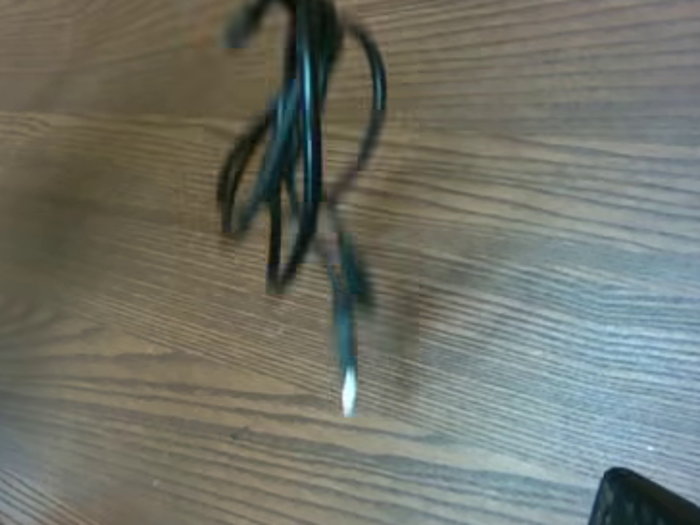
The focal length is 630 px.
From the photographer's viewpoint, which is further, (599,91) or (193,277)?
(193,277)

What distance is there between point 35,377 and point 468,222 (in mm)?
333

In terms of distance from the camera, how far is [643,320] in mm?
297

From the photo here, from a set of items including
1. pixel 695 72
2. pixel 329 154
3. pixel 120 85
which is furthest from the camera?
pixel 120 85

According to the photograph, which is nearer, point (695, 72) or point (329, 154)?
point (695, 72)

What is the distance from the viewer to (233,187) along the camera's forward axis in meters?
0.405

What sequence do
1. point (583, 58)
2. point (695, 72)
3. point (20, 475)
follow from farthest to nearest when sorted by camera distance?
point (20, 475) → point (583, 58) → point (695, 72)

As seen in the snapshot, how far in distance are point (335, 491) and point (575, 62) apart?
10.29 inches

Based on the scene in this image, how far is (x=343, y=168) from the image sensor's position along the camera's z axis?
1.259 ft

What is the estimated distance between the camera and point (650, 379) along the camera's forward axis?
289 mm

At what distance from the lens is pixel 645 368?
0.291 metres

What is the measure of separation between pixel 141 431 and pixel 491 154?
27.4 cm

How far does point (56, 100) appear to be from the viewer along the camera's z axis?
20.61 inches

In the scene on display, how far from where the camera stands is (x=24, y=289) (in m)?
0.476

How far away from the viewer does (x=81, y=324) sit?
439mm

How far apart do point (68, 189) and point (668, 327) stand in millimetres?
426

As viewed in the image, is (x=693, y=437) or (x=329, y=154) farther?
(x=329, y=154)

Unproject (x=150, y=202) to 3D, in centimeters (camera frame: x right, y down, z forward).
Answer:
(-14.6, -4.4, 44.4)

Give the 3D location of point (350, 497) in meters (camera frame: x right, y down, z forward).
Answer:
(0.000, 0.123, 0.328)

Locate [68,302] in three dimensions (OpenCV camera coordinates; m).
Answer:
(-0.213, 0.030, 0.451)

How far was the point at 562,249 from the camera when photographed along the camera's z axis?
32.0 centimetres

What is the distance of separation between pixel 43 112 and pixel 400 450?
0.427 metres
